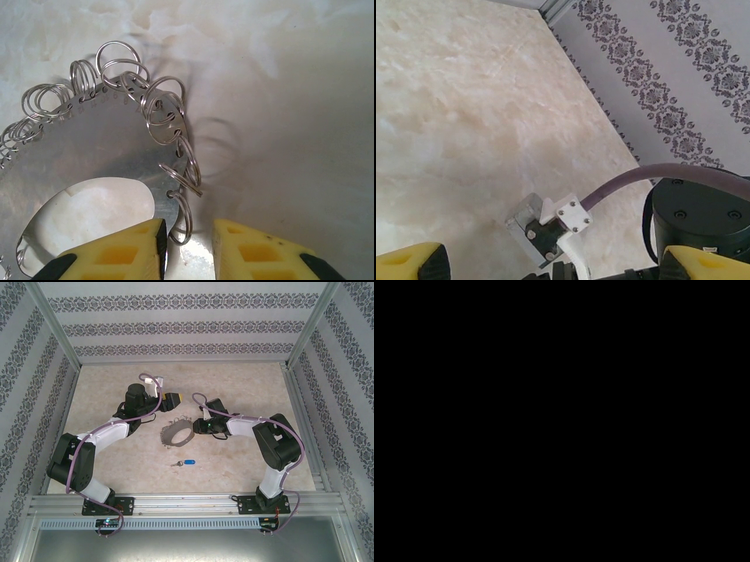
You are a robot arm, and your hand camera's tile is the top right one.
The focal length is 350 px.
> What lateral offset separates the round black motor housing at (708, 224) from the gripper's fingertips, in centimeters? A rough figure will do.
8 cm to the right.
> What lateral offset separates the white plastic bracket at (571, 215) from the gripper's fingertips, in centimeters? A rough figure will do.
1 cm to the right.
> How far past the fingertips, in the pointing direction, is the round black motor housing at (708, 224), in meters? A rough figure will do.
The round black motor housing at (708, 224) is 0.08 m ahead.
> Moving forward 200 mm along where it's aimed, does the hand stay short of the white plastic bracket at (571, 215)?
no
